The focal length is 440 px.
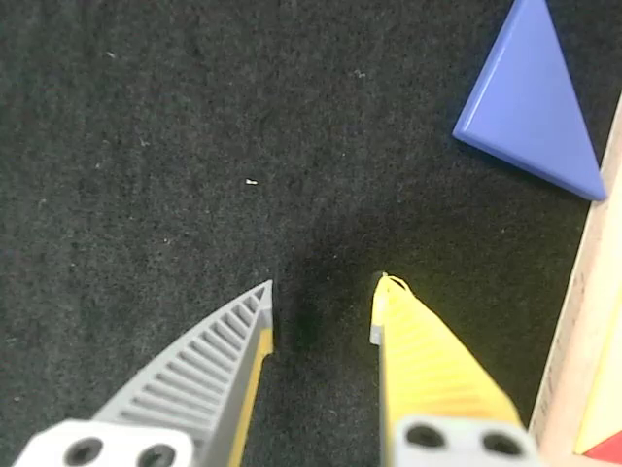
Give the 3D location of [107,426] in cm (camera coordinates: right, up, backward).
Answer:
(-3.1, -3.2, -7.2)

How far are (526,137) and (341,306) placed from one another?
0.073m

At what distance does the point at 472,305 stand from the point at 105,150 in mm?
121

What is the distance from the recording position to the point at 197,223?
0.135 metres

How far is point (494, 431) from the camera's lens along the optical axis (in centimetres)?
7.6

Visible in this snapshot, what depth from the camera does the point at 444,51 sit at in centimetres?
13.1

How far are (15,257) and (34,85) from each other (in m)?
0.052

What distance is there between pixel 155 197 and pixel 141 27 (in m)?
0.050

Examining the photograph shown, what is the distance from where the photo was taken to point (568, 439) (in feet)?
0.439

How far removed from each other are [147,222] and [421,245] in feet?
0.275

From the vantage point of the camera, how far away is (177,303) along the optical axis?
0.137 metres

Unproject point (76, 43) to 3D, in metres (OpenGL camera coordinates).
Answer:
(-0.066, 0.054, -0.130)

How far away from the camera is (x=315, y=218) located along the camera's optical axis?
0.135m

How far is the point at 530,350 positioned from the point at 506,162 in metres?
0.059

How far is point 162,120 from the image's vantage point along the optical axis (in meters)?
0.132

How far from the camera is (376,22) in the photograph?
13.0cm

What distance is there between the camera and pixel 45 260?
135mm

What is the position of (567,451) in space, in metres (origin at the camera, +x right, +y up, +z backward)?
(0.081, -0.068, -0.134)
